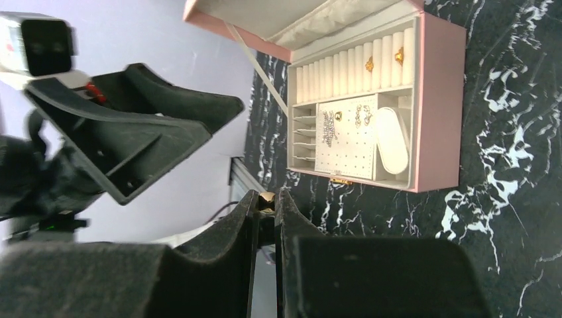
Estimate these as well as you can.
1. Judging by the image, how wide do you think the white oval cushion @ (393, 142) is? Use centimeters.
3.3
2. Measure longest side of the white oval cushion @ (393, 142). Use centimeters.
6.9
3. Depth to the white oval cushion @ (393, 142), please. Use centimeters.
29.2
